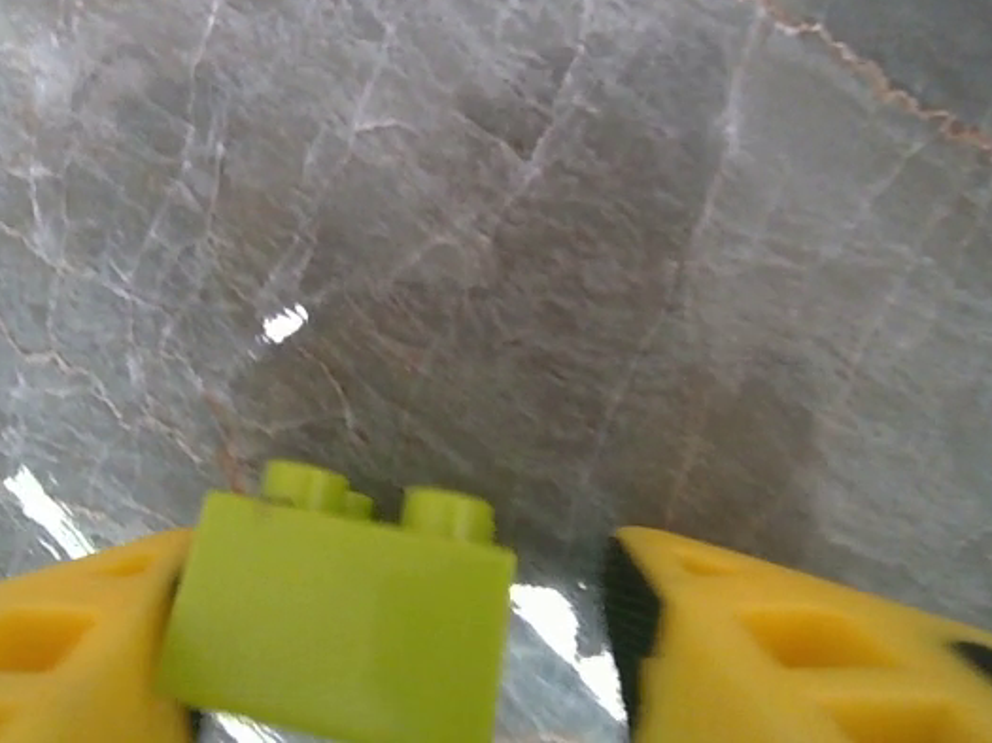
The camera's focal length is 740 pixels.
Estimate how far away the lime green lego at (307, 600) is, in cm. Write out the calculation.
Physical size ≈ 3.2 cm
Edge pixels: (181, 577), (503, 636)
Size in the image = sqrt((503 - 181)^2 + (636 - 577)^2) = 327 px
Distance from the camera = focal length * physical size / size in the image = 740 * 3.2 / 327 = 7.2 cm
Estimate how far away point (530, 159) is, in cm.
8.7
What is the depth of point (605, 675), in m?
0.097
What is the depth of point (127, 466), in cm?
10.7
